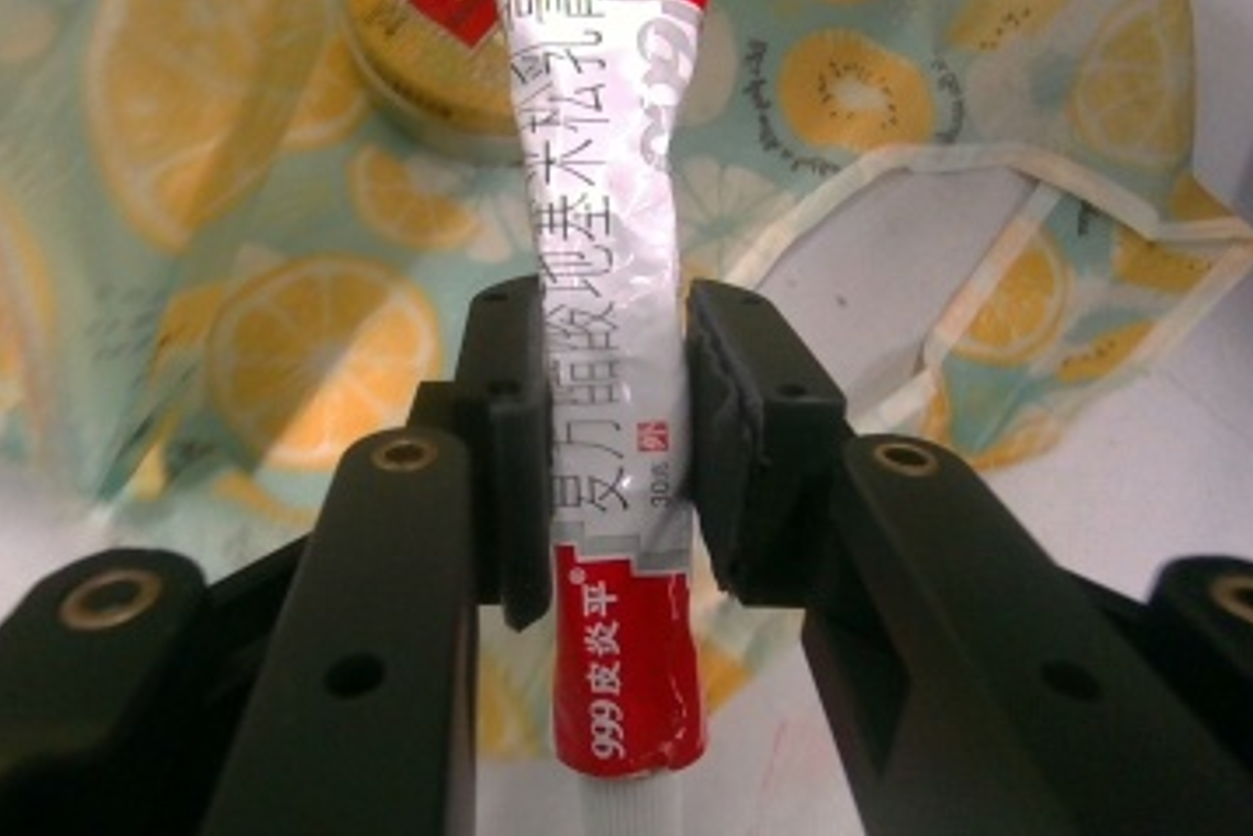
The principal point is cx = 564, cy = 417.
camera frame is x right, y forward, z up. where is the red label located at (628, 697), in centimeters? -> (0.8, 8.9, -3.3)
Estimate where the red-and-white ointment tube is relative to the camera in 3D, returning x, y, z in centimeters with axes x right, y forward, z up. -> (0.4, 8.5, 4.1)
